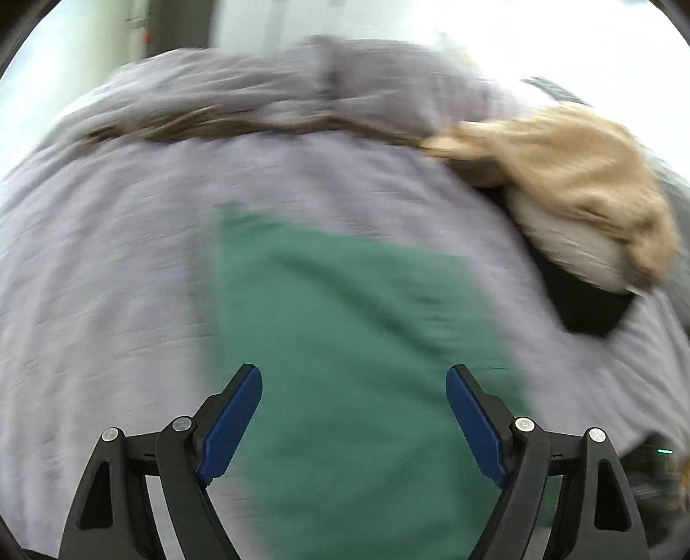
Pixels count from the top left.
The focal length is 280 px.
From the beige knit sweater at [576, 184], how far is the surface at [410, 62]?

Around 0.432 metres

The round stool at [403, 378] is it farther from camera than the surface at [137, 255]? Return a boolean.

I'd need a view that shows the round stool, and this one doesn't.

